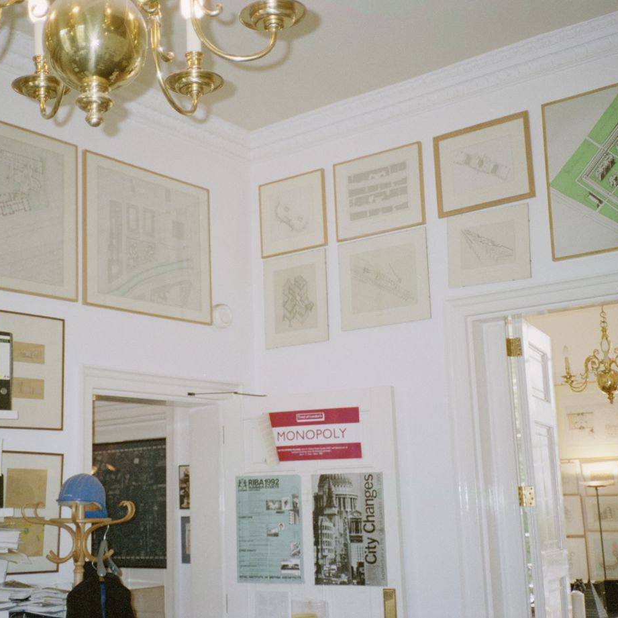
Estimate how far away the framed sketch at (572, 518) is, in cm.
870.3
